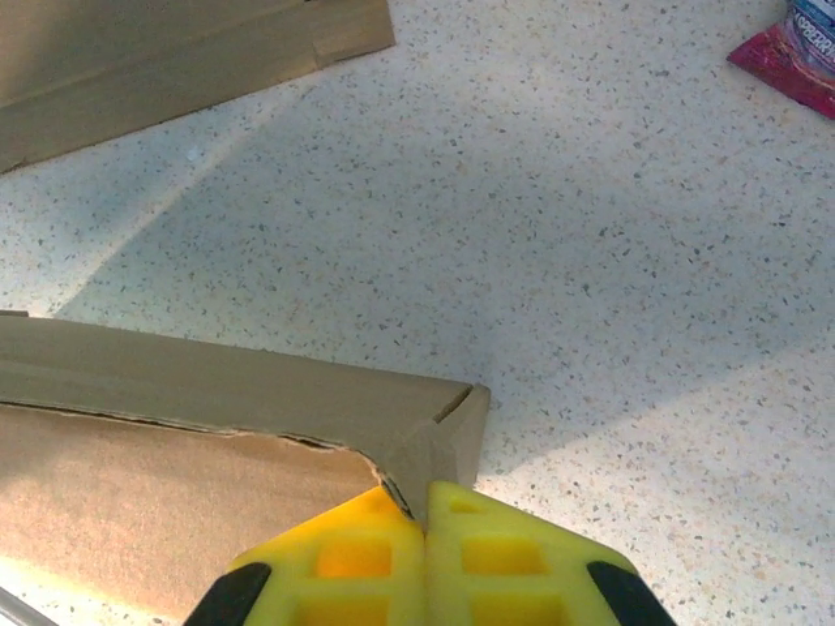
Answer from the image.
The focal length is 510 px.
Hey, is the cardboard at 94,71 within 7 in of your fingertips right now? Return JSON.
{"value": false}
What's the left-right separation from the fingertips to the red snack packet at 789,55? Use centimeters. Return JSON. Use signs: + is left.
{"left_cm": -17.8}
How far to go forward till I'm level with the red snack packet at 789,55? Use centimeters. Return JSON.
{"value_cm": 21.1}
